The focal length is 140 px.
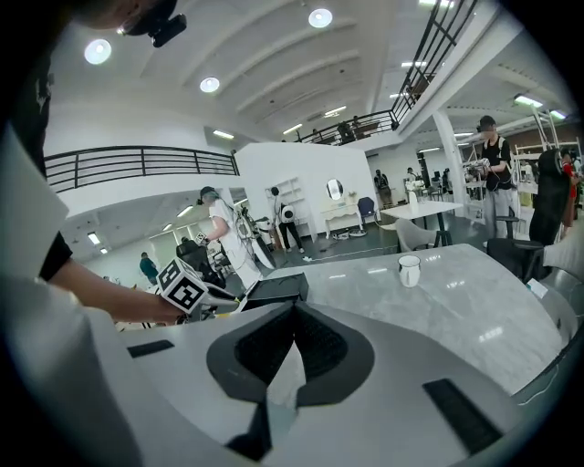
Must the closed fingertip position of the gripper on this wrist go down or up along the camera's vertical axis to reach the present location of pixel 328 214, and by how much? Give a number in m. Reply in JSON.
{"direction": "up", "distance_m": 0.580}

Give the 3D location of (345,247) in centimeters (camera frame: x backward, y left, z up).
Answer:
(-276.1, -103.9, -27.1)

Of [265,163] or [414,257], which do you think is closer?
[414,257]

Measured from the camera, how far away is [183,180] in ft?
8.761

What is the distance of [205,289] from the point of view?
9.19 inches

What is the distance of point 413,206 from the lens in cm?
105.0

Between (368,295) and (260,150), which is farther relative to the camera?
(260,150)

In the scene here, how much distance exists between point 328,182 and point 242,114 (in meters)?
5.027

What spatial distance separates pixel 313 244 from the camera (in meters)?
3.557

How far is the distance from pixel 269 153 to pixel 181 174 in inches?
98.05

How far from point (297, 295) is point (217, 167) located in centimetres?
480.8

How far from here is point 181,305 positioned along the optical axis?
0.197m

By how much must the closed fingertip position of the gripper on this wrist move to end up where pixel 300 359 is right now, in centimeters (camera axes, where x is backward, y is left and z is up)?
(-18.6, -2.1, -28.1)

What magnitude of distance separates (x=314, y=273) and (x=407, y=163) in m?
6.350

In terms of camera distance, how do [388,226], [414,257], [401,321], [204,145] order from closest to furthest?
[401,321], [414,257], [388,226], [204,145]

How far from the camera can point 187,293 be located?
207 mm

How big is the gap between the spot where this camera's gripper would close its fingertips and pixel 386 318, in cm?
39.7

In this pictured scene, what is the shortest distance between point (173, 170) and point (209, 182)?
0.991 m

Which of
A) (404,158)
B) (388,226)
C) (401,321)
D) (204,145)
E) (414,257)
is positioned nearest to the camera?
(401,321)

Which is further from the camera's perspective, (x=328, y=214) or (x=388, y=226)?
(x=328, y=214)

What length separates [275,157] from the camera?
3736 millimetres

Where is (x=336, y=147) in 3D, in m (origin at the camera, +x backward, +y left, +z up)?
(-3.237, -1.090, 2.332)

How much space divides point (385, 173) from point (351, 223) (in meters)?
3.121

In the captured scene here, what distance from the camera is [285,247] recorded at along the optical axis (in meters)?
3.852

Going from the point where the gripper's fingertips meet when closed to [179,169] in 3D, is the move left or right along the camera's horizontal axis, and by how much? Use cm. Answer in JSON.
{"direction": "left", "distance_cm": 294.9}

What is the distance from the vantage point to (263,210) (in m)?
4.279

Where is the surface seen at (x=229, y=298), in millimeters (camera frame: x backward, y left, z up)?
(-339, 181, -177)
